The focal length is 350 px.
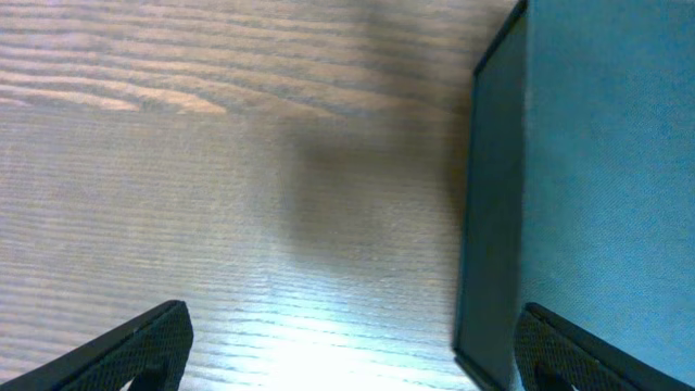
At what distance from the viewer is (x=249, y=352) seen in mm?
212

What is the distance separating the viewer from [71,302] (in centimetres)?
21.7

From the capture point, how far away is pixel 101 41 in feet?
0.796

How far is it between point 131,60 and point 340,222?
182 millimetres

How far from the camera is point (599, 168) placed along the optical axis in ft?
0.463

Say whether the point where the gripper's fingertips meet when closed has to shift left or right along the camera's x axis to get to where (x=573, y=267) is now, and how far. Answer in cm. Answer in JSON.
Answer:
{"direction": "right", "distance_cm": 8.8}

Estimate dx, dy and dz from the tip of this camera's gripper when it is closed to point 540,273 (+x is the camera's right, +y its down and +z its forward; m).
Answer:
(0.075, -0.004, 0.041)

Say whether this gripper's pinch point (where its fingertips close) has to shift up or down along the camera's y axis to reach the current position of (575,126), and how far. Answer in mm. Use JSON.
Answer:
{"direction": "up", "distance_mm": 62}

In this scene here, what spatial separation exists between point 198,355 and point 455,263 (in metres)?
0.167

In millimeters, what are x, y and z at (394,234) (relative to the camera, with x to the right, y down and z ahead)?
(28, 24, 222)

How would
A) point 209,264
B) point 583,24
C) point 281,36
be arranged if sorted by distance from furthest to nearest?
1. point 281,36
2. point 209,264
3. point 583,24

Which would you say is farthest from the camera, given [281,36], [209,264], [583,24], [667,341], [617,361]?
[281,36]

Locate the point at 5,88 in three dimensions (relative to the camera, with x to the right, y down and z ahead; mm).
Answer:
(-234, -73, 238)

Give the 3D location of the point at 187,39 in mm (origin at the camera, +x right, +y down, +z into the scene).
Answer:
(-113, -108, 242)

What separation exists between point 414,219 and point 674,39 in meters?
0.147

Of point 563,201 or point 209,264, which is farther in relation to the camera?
point 209,264

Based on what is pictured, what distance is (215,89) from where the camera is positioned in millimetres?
237

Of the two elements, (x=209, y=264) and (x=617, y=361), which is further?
(x=209, y=264)

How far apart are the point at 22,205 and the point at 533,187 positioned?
11.75 inches

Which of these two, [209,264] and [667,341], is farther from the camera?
[209,264]

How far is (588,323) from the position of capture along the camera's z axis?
0.433 feet

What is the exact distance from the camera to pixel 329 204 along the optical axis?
22.5 cm

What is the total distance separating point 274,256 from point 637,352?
0.180m

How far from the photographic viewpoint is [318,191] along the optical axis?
0.226 m

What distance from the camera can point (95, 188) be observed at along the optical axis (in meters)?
0.227

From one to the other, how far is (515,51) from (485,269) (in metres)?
0.107

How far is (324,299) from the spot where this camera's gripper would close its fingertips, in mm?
125
